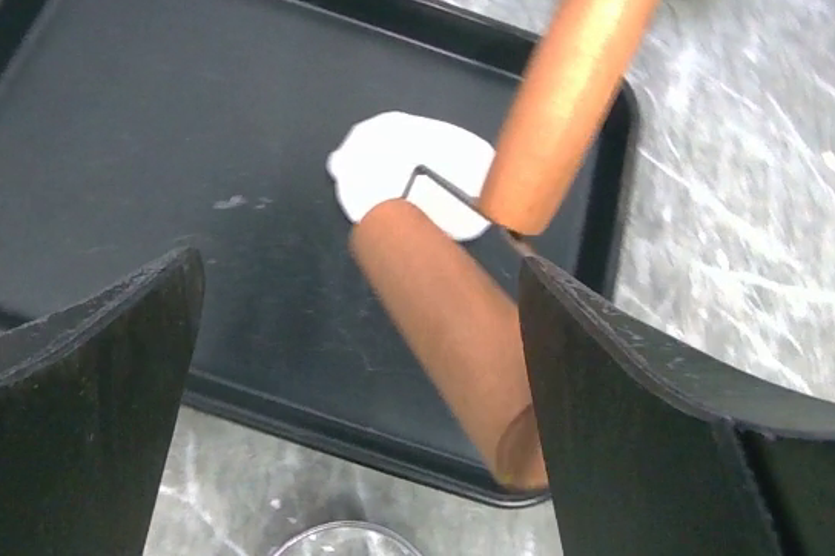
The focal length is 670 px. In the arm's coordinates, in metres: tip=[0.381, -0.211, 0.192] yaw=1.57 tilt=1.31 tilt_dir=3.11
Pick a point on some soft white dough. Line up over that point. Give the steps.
Soft white dough: pixel (392, 142)
Where the gripper would land: (334, 380)
Error right in the image: about 0.025 m
Error up in the image: about 0.123 m
Image right, in the arm's axes = (cos(yaw), sin(yaw)) = (cos(1.57), sin(1.57)) = (0.001, 1.000)
Image up, in the arm's axes = (-sin(yaw), cos(yaw)) = (-1.000, 0.001)
Move = error right * image right + error up * image up = 0.025 * (0.001, 1.000) + 0.123 * (-1.000, 0.001) = (-0.123, 0.025) m
New position = tip + move = (0.381, -0.211) + (-0.123, 0.025) = (0.258, -0.186) m
Length of the move = sqrt((-0.123)^2 + 0.025^2) = 0.126 m
Lined up to begin with (within 0.02 m)? 0.126 >= 0.02, so no
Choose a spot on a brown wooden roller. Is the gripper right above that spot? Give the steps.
Brown wooden roller: pixel (591, 40)
Where the gripper would land: (334, 380)
Error right in the image: about 0.055 m
Error up in the image: about 0.056 m
Image right, in the arm's axes = (cos(yaw), sin(yaw)) = (cos(1.57), sin(1.57)) = (0.001, 1.000)
Image up, in the arm's axes = (-sin(yaw), cos(yaw)) = (-1.000, 0.001)
Move = error right * image right + error up * image up = 0.055 * (0.001, 1.000) + 0.056 * (-1.000, 0.001) = (-0.056, 0.055) m
New position = tip + move = (0.381, -0.211) + (-0.056, 0.055) = (0.325, -0.156) m
Length of the move = sqrt((-0.056)^2 + 0.055^2) = 0.078 m
Lined up (within 0.02 m)? 0.078 >= 0.02, so no
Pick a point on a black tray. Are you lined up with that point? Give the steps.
Black tray: pixel (175, 60)
Where the gripper would land: (334, 380)
Error right in the image: about -0.094 m
Error up in the image: about 0.165 m
Image right, in the arm's axes = (cos(yaw), sin(yaw)) = (cos(1.57), sin(1.57)) = (0.001, 1.000)
Image up, in the arm's axes = (-sin(yaw), cos(yaw)) = (-1.000, 0.001)
Move = error right * image right + error up * image up = -0.094 * (0.001, 1.000) + 0.165 * (-1.000, 0.001) = (-0.165, -0.094) m
New position = tip + move = (0.381, -0.211) + (-0.165, -0.094) = (0.216, -0.305) m
Length of the move = sqrt((-0.165)^2 + (-0.094)^2) = 0.190 m
Lined up (within 0.02 m)? 0.190 >= 0.02, so no
